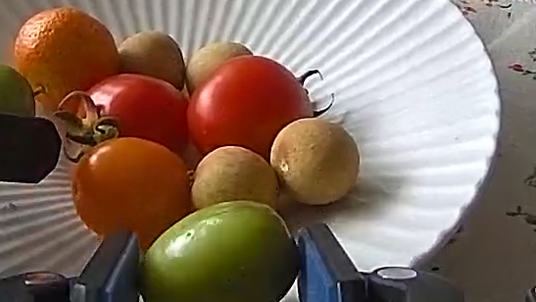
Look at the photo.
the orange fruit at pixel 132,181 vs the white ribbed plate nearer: orange fruit
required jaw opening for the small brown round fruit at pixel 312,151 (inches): 0.9
